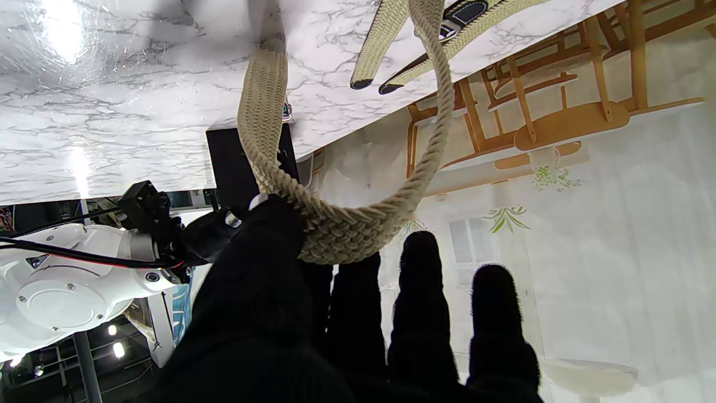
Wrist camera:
### Tell me the distance between the camera and the surface at 575,69. Report lengths in cm.
55.7cm.

### For the log: distance between the surface at 575,69 and the surface at 698,123? Report lengths in cm.
20.2cm.

### Order the surface at 227,308 and the surface at 603,39 by distance to the camera: which is closest?
The surface at 227,308.

### In terms of distance from the camera, does the surface at 184,92 exceed the surface at 361,131?
Nope.

